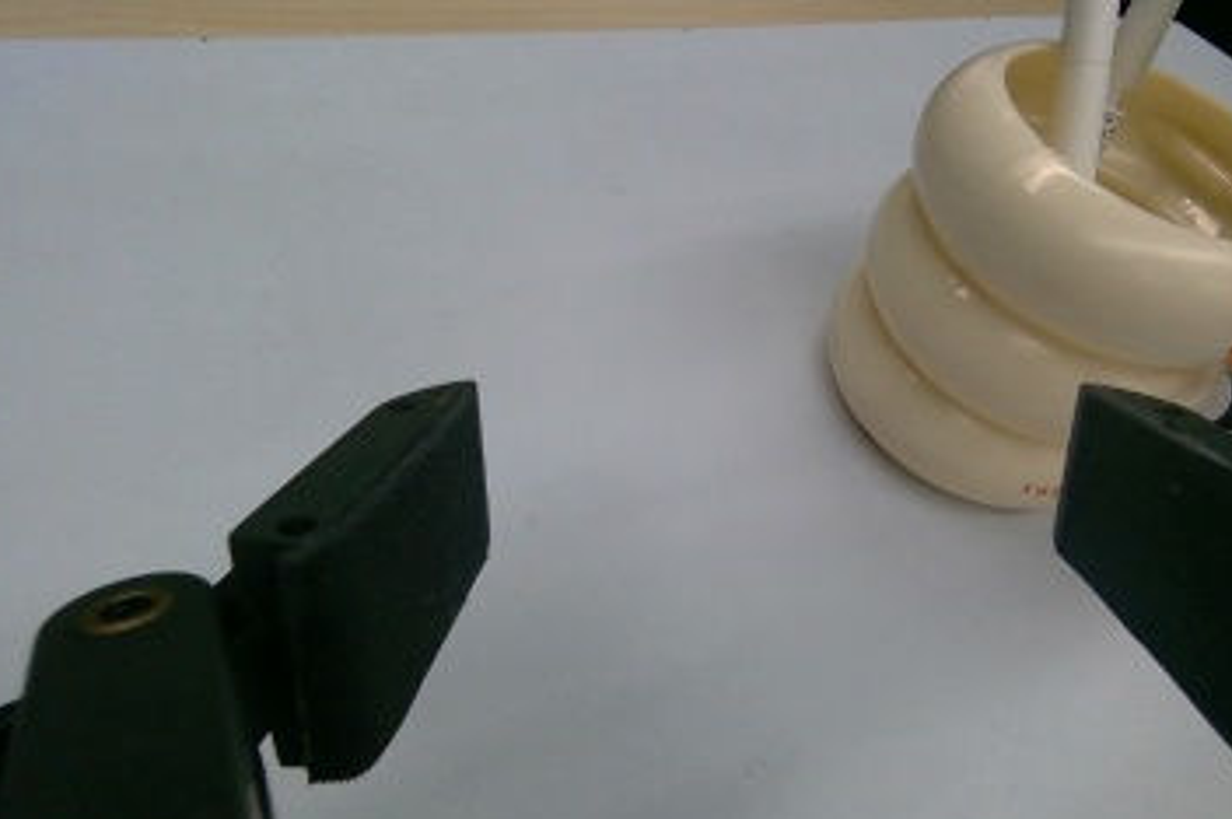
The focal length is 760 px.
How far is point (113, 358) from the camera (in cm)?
19.2
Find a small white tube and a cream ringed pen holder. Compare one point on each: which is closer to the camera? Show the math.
Small white tube: at (1086, 43), depth ≈ 19.3 cm
Cream ringed pen holder: at (1048, 281), depth ≈ 16.6 cm
Compare the depths: 16.6 < 19.3
Closer: cream ringed pen holder
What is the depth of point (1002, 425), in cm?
19.6
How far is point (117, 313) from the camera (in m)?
0.200
